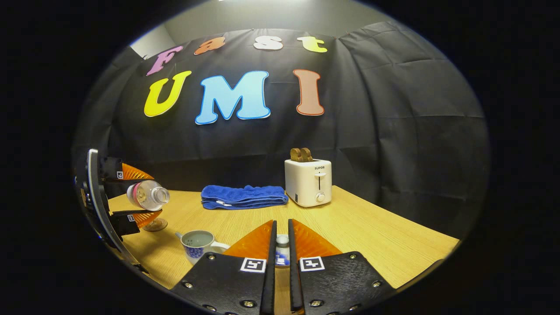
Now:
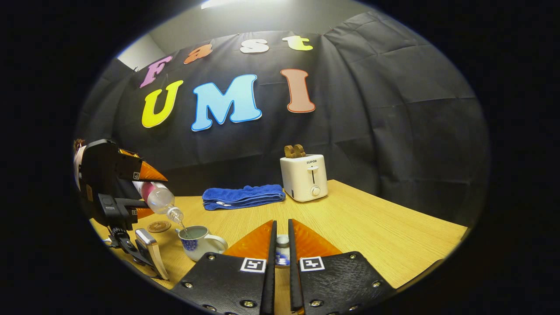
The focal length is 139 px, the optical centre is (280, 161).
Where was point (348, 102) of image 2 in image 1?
[357, 109]
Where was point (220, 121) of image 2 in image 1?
[226, 117]
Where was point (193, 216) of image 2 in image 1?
[191, 215]
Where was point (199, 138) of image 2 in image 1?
[202, 131]
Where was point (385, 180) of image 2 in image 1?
[386, 190]
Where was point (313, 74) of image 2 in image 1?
[326, 77]
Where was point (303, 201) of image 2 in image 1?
[307, 206]
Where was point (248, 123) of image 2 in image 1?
[255, 121]
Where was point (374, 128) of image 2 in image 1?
[380, 138]
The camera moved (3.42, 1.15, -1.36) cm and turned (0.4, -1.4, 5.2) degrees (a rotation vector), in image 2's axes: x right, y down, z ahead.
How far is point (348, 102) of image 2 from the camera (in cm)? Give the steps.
In image 1: (357, 109)
Lens distortion: too large to triangulate
Depth by eye ~ 64.4 cm
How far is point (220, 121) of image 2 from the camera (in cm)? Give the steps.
In image 1: (226, 117)
Lens distortion: too large to triangulate
Depth by eye ~ 62.1 cm
